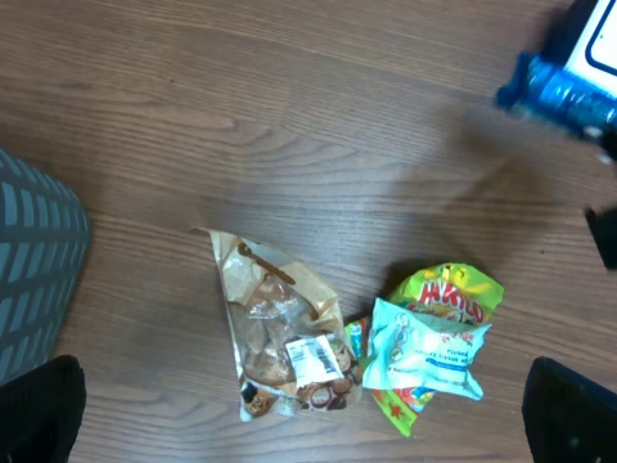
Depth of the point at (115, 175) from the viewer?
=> 0.411 meters
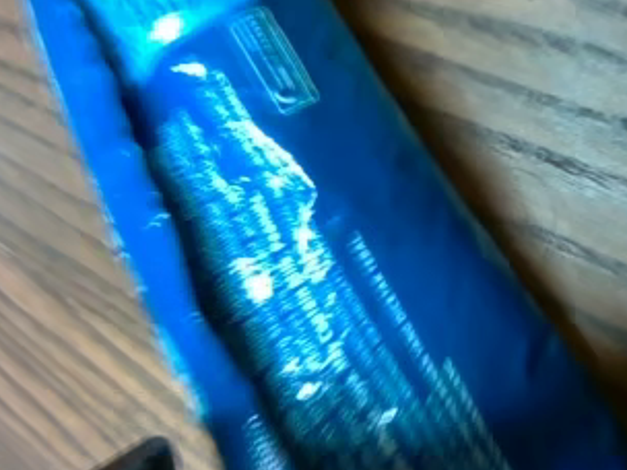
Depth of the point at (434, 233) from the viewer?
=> 0.089 meters
